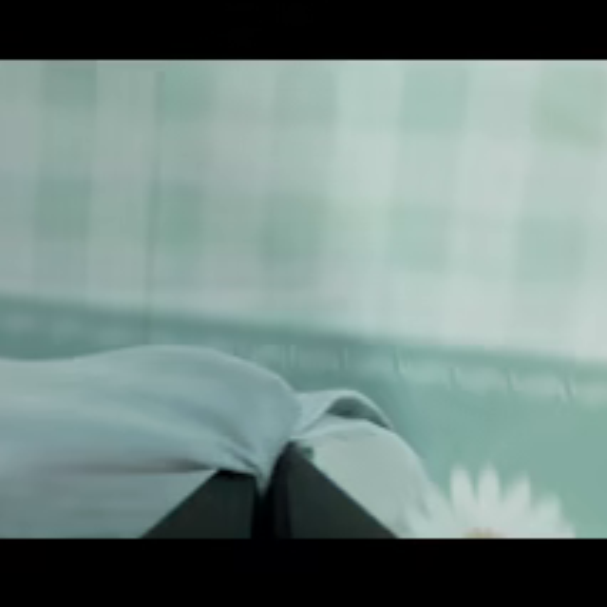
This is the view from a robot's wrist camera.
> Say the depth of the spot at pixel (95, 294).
about 17.4 inches
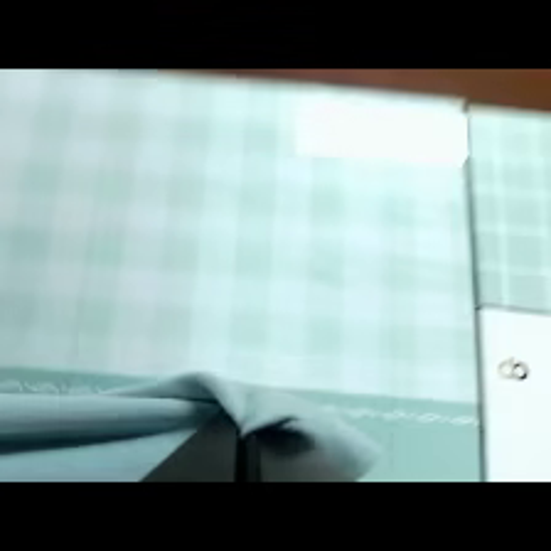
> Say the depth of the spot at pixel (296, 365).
about 20.3 inches
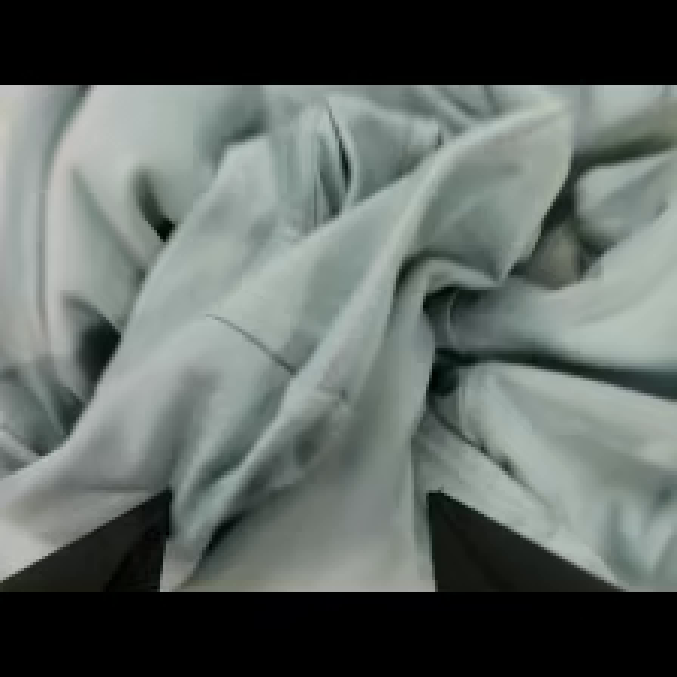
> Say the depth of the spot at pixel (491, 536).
about 6.3 inches
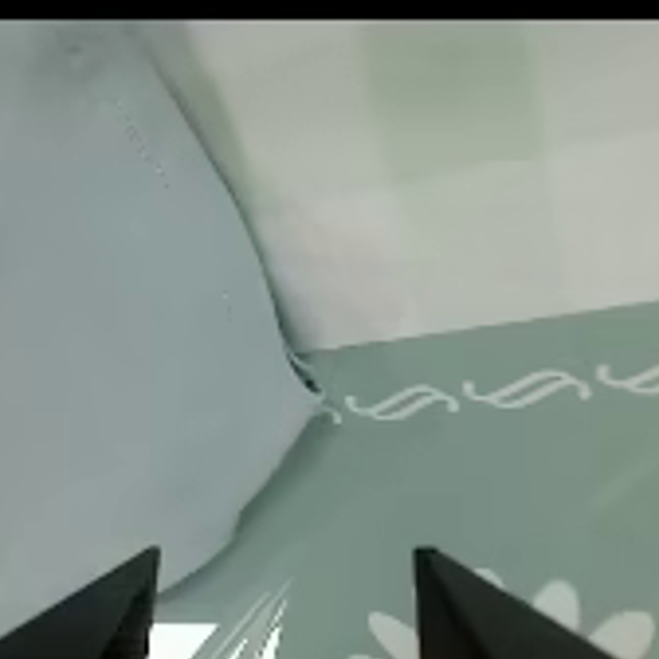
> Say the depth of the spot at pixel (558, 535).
about 9.9 inches
